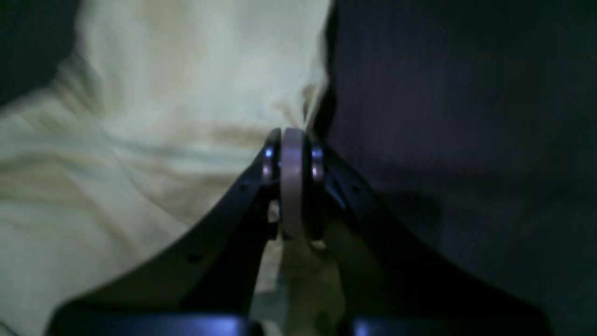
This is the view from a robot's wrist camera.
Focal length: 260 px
How far off is the point at 494,102 from the point at 389,145, in centimetres?
Answer:
My estimate is 6 centimeters.
Is the point at 443,168 in excess of 30 centimeters from the lens? (Y/N)
Answer:
N.
Looking at this photo, what's the depth of the point at 513,193, in centimetres?
Answer:
13 centimeters.
